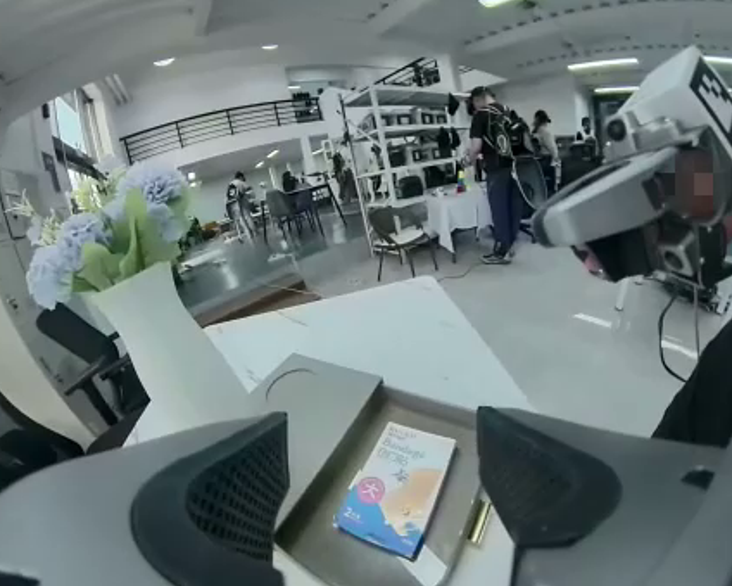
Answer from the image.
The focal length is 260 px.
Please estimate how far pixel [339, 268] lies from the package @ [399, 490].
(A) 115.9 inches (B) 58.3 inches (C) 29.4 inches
(A)

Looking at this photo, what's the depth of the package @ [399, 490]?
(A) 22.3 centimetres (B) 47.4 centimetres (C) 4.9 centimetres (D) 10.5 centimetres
(A)

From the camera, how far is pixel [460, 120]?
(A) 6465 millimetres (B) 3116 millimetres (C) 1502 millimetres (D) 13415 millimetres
(B)

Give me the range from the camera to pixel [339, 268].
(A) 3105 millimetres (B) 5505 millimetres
(A)

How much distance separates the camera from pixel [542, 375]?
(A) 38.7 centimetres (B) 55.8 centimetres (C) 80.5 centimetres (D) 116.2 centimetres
(D)

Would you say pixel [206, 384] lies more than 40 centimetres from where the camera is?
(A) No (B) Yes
(A)

